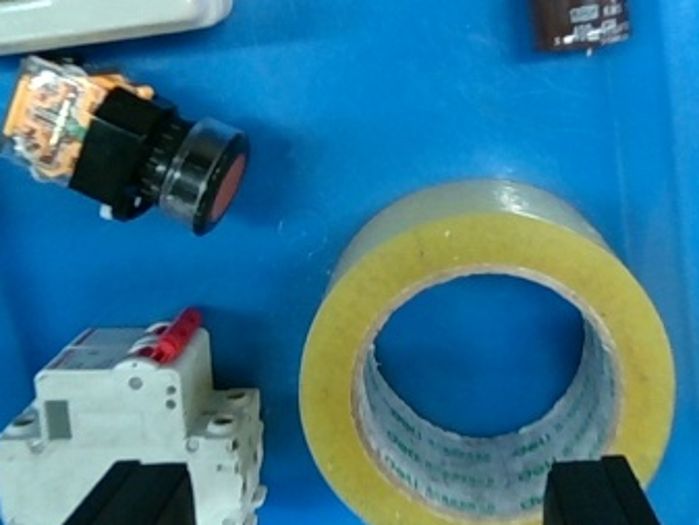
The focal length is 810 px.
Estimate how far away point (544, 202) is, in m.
0.248
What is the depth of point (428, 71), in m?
0.259
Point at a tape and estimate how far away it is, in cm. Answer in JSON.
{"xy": [444, 492], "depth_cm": 25.3}
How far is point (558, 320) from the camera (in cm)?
28.0
